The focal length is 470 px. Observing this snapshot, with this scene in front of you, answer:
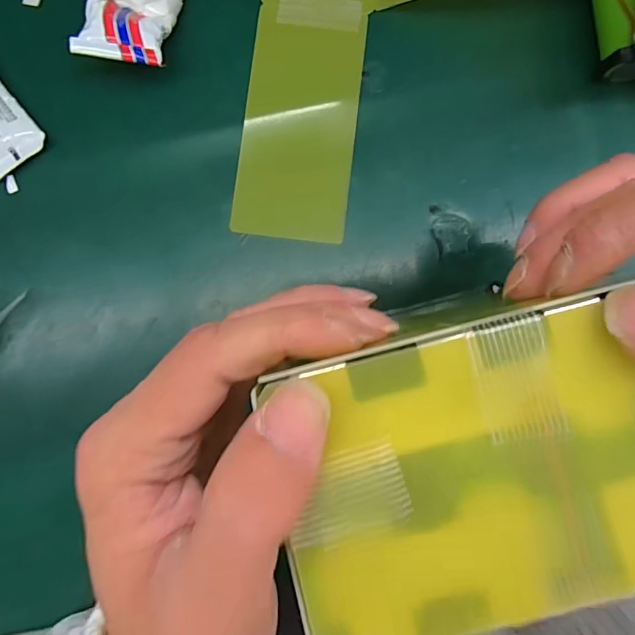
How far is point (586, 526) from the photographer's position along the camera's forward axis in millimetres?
128

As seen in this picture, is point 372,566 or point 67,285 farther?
point 67,285

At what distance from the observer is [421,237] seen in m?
0.27

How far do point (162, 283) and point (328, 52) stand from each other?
17.1 centimetres

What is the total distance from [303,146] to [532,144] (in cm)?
13.3

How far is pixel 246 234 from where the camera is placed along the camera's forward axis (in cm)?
26.8

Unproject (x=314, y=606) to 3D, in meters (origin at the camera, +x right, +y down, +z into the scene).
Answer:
(-0.001, 0.069, 0.127)

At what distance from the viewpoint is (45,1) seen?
0.26 meters

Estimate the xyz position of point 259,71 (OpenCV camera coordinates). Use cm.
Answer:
(-3.5, -15.0, 26.5)

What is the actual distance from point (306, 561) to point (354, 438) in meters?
0.03

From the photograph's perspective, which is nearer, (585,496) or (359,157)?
(585,496)

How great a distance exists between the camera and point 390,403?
0.13 metres

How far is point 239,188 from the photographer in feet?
0.88

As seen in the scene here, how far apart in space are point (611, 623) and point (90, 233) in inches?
13.00

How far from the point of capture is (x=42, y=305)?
26.6 centimetres

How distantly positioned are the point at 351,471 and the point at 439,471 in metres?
0.02

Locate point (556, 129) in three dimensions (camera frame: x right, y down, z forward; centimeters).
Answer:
(13.8, -11.1, 26.6)

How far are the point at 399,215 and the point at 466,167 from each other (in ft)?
0.16

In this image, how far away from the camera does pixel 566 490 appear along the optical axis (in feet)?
0.42

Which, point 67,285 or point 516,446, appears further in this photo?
point 67,285

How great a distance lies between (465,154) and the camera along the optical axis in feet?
0.89
